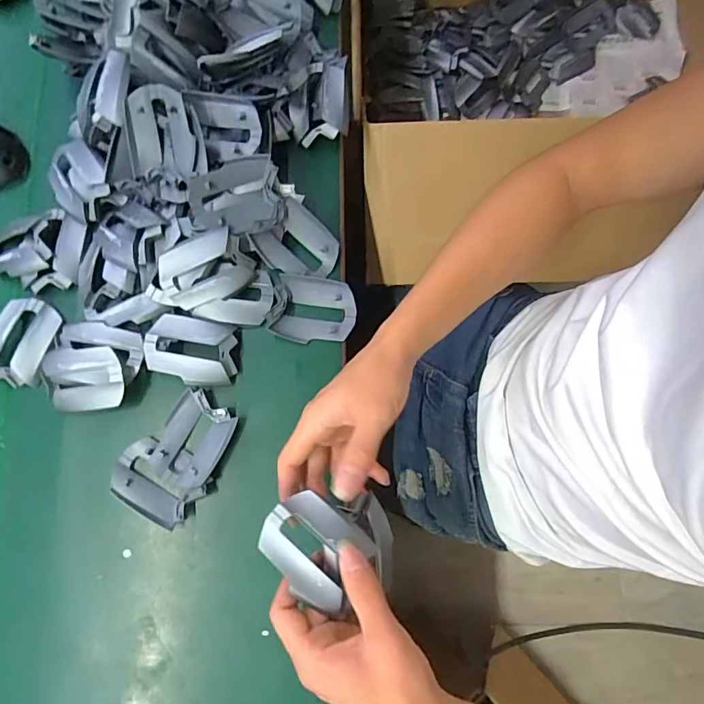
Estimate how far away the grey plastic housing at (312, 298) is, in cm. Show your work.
Endpoints: (267, 325), (354, 325)
Real size: about 8.2 cm
Apparent size = 354 - 267 = 87 px
Focal length: about 470 px
Distance = focal length * real size / apparent size = 470 * 8.2 / 87 = 44.3 cm
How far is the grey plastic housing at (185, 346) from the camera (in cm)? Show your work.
Endpoints: (143, 346), (237, 346)
Real size: about 8.6 cm
Apparent size = 237 - 143 = 94 px
Distance = focal length * real size / apparent size = 470 * 8.6 / 94 = 43.0 cm
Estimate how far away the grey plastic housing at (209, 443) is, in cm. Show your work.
Endpoints: (209, 398), (163, 484)
Real size: about 8.7 cm
Apparent size = sqrt((209 - 163)^2 + (484 - 398)^2) = 98 px
Distance = focal length * real size / apparent size = 470 * 8.7 / 98 = 41.7 cm
